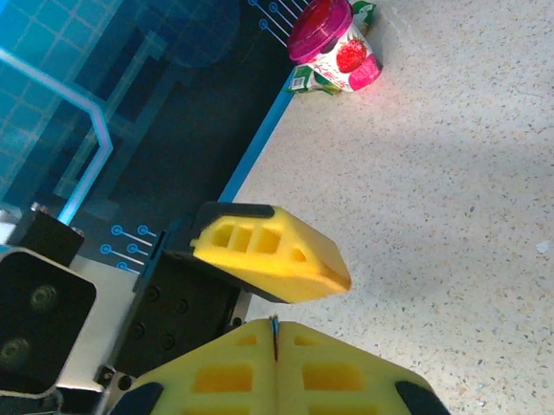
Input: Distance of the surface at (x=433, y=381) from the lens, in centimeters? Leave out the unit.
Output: 28.5
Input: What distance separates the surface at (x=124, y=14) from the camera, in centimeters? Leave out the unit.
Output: 56.0
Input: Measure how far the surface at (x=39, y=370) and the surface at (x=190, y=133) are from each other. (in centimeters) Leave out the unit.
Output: 56.7
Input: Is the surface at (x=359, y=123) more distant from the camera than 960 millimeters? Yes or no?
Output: no
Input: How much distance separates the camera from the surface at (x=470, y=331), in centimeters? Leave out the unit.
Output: 28.2
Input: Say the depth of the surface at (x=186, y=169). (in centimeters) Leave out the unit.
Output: 67.0
